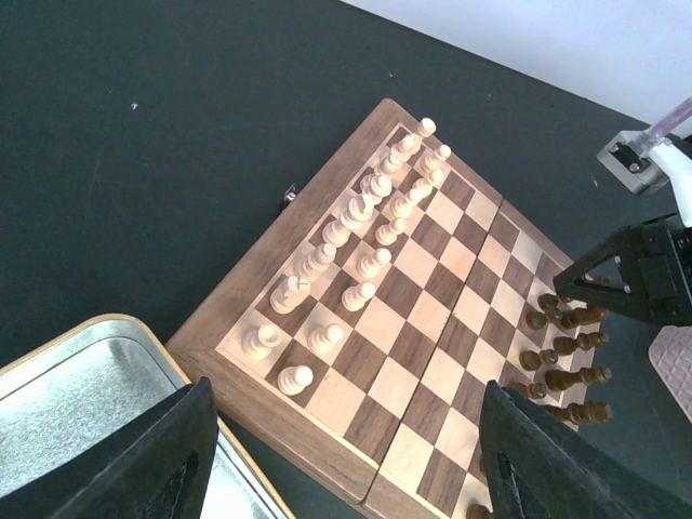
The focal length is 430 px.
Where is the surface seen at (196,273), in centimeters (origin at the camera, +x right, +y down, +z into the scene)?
(-9.8, 0.7, 27.6)

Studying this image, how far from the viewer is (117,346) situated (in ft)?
0.786

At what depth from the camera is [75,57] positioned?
29.4cm

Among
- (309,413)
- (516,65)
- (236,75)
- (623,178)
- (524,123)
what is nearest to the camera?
(309,413)

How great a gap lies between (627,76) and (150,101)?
2.093 ft

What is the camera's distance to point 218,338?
243mm

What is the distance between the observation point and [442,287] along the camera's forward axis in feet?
1.074

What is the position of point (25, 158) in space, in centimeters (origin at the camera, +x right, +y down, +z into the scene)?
(-19.7, -6.4, 25.7)

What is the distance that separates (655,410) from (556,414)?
19.5cm

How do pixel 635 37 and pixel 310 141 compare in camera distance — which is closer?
pixel 310 141

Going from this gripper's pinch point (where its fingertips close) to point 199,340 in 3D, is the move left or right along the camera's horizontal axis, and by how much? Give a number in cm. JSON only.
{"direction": "left", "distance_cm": 8.4}

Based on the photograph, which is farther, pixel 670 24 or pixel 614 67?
pixel 614 67

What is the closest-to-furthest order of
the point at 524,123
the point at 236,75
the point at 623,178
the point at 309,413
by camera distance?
the point at 309,413 → the point at 623,178 → the point at 236,75 → the point at 524,123

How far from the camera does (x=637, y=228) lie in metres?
0.269

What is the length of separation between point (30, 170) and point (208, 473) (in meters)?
0.253

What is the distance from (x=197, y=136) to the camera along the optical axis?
0.312 meters

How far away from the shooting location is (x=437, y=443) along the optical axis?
277mm

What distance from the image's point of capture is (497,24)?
0.511 metres

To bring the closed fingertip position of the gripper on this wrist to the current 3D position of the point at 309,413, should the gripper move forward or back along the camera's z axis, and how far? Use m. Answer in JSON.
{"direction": "forward", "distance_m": 0.154}

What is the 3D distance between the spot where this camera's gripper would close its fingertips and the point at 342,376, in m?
0.175

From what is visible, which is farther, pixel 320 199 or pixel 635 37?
pixel 635 37

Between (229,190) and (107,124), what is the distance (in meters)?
0.091

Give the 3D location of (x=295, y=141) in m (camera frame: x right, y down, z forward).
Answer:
(-0.043, -0.100, 0.350)

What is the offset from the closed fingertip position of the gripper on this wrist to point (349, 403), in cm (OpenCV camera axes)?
(0.1, 5.4, 16.6)

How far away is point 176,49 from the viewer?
0.333m

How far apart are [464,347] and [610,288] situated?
118 millimetres

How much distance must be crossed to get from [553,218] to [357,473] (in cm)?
35.2
